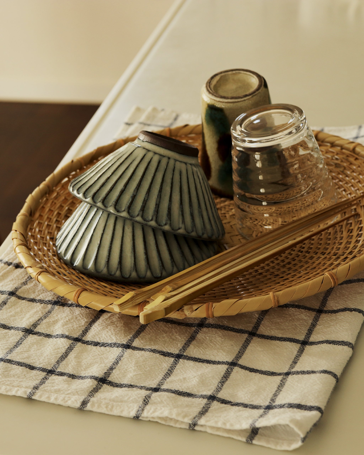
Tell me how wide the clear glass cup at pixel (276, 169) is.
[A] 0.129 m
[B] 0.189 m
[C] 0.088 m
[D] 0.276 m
[C]
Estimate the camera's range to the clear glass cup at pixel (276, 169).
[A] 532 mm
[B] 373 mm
[A]
